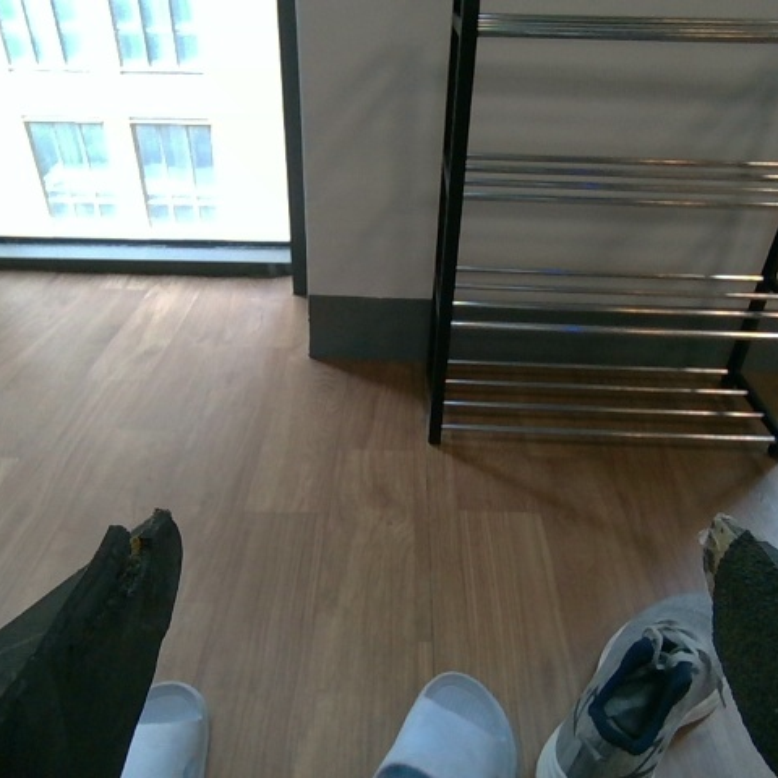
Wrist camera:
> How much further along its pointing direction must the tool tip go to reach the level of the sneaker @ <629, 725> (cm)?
19.7
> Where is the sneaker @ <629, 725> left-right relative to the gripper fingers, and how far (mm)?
168 right
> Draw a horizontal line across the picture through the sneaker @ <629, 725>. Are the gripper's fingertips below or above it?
above
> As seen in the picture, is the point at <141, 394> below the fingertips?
no
